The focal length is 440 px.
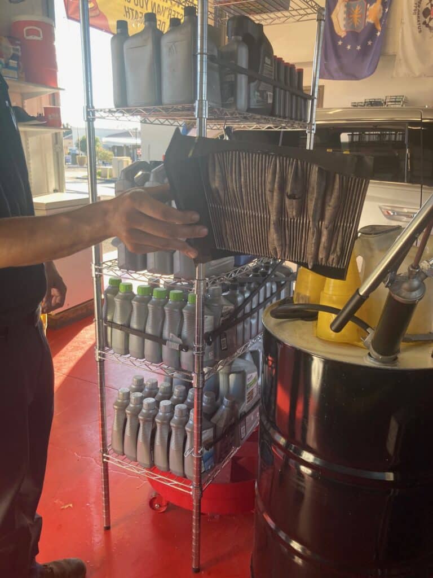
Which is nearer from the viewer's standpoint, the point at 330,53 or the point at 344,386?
the point at 344,386

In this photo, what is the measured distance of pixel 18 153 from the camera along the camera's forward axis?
1263 mm

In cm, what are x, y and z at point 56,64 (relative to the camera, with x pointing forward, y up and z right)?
(343, 176, -125)

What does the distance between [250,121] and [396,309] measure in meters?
1.20

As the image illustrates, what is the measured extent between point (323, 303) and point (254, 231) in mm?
297

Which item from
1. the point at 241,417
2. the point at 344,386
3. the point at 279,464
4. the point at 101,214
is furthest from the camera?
the point at 241,417

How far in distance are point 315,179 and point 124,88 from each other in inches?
37.6

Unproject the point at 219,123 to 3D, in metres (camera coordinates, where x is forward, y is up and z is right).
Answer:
(2.17, 0.82, 0.01)

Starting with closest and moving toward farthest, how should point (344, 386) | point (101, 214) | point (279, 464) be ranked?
point (101, 214)
point (344, 386)
point (279, 464)

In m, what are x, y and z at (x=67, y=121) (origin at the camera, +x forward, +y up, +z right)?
(4.18, 1.59, -1.42)

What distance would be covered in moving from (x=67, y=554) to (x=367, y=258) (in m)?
1.54

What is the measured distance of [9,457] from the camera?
1209 millimetres

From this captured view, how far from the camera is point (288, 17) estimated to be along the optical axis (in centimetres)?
206

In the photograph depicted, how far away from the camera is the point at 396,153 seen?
3.71 metres

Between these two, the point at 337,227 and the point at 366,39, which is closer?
the point at 337,227

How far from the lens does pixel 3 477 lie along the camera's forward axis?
121 centimetres

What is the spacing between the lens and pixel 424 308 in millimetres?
1160

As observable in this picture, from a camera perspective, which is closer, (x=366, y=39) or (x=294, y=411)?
(x=294, y=411)

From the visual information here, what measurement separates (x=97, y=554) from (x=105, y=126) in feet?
5.92

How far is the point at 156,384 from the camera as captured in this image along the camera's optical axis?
6.23ft

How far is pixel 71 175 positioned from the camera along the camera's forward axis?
43.8ft

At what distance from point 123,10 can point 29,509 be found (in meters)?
4.42

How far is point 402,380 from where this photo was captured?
100cm
